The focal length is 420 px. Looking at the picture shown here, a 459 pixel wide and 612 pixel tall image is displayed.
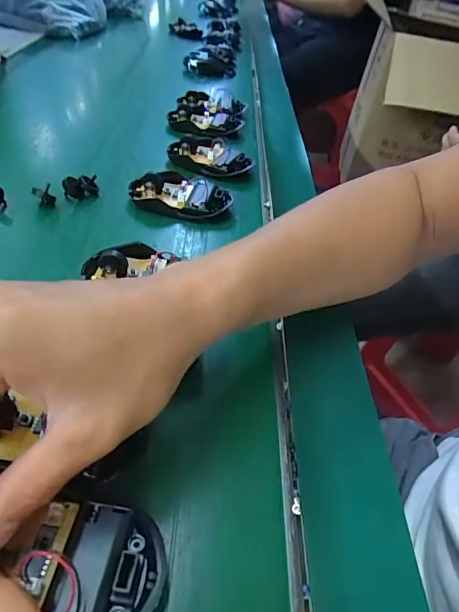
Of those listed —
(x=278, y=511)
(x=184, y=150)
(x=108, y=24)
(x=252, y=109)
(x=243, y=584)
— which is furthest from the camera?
(x=108, y=24)

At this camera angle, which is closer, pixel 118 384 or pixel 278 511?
pixel 118 384

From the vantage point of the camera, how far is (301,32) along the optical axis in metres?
1.766

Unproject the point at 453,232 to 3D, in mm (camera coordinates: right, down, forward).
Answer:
(147, -48, 279)

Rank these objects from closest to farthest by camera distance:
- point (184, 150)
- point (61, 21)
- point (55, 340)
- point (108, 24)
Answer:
point (55, 340)
point (184, 150)
point (61, 21)
point (108, 24)

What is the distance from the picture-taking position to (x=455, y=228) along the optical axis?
10.88 inches

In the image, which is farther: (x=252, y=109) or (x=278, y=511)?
(x=252, y=109)

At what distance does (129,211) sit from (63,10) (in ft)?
2.322

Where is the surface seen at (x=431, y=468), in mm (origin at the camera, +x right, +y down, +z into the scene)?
(184, 147, 385)

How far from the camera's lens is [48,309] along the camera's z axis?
5.78 inches

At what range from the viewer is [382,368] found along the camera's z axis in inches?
39.09

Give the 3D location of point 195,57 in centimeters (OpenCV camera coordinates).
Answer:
(-5.8, -43.1, 73.4)

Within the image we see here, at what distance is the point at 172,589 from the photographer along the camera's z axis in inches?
6.91

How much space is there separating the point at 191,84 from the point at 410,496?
71.0cm

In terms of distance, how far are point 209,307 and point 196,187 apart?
0.250 metres

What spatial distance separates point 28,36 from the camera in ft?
2.766

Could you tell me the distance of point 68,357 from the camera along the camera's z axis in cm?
14.4

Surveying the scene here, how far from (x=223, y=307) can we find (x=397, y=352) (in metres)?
1.195

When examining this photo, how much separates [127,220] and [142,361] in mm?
256

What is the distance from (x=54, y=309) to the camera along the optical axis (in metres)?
0.147

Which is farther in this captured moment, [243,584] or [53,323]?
[243,584]

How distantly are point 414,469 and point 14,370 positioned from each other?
0.382 metres

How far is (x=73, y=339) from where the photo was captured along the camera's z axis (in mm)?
146
